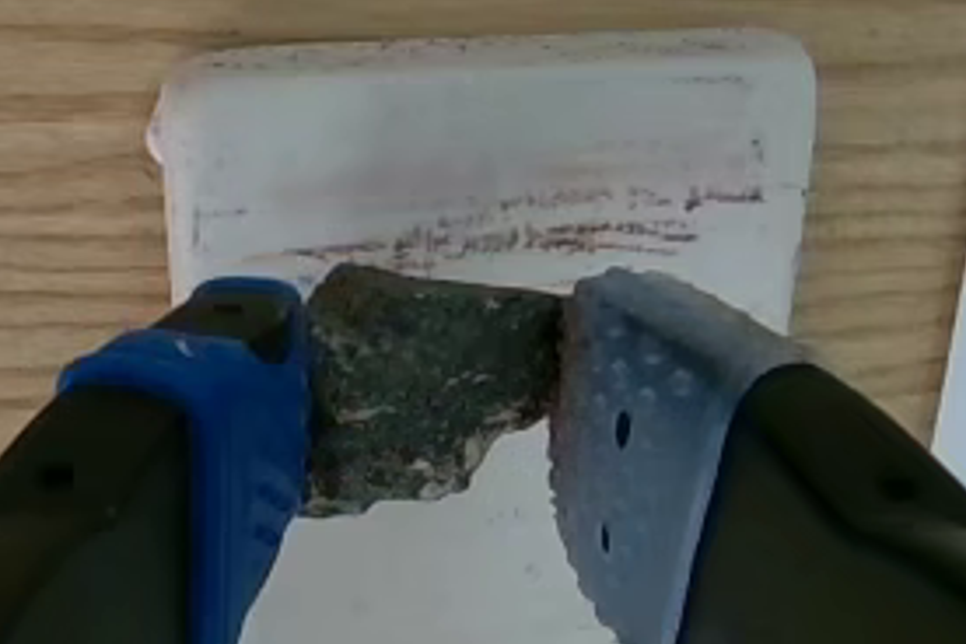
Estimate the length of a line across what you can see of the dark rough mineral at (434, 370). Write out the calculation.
True size ≈ 2.2 cm
Opposite edges: (434, 281), (434, 498)
Size in the image = 498 − 281 = 217 px
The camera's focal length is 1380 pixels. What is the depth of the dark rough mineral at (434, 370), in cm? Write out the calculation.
Distance from the camera = focal length × true size ÷ size in the image = 1380 × 2.2 ÷ 217 = 14.0 cm
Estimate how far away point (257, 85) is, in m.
0.121
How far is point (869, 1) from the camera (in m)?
0.134
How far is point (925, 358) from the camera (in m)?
0.152
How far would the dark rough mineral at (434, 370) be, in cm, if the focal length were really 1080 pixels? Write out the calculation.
Distance from the camera = focal length × true size ÷ size in the image = 1080 × 2.2 ÷ 217 = 10.9 cm
